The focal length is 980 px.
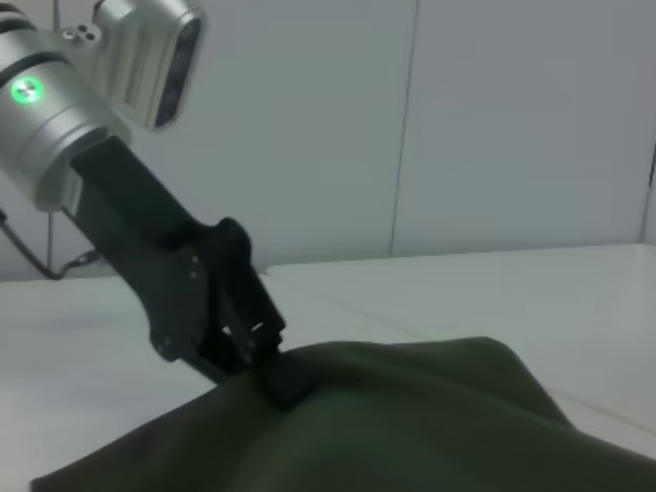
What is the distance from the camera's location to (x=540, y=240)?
4.016ft

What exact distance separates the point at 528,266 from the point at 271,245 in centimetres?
30.3

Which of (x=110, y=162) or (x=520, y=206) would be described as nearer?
(x=110, y=162)

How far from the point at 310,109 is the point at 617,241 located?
1.760 feet

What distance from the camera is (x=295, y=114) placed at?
0.96 m

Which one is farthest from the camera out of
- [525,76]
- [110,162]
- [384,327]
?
[525,76]

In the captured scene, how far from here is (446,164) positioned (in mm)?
1099

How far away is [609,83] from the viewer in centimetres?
122.2

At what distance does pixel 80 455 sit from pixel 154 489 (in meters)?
0.07

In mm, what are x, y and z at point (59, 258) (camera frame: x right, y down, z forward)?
(-234, 11, 846)

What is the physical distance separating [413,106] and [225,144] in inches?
9.14

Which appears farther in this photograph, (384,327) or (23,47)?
(384,327)

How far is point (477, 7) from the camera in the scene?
1.07 metres

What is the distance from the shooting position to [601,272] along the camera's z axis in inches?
43.45

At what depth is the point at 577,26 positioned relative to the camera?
1166mm

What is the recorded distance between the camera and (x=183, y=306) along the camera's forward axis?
45.5 centimetres

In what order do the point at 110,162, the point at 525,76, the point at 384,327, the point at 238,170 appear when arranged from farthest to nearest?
1. the point at 525,76
2. the point at 238,170
3. the point at 384,327
4. the point at 110,162

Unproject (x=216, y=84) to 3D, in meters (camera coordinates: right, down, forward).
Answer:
(-0.103, -0.149, 0.902)

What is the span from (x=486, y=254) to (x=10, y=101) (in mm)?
767

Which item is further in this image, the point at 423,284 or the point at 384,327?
the point at 423,284

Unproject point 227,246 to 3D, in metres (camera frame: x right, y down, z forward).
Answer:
(-0.046, 0.000, 0.444)

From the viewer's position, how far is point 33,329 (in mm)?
674

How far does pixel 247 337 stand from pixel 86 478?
0.307 ft
